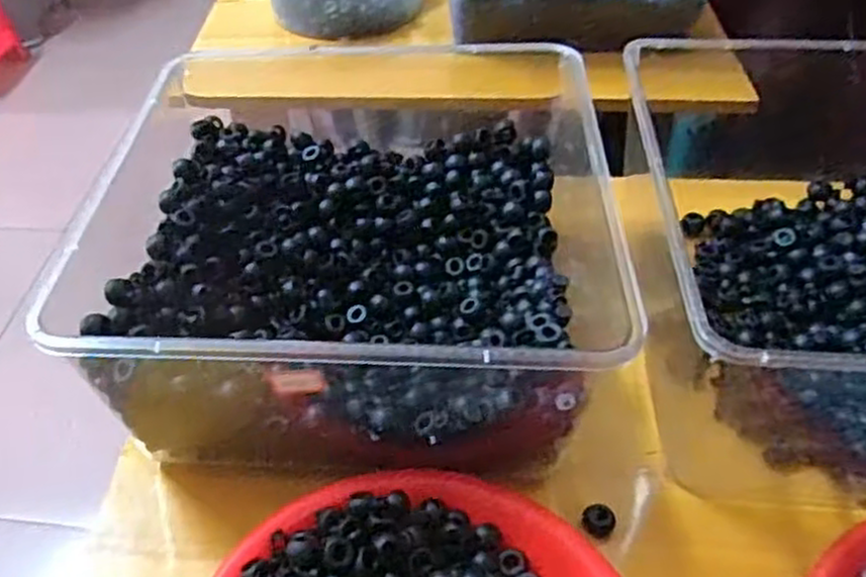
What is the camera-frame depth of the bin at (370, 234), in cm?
48.7
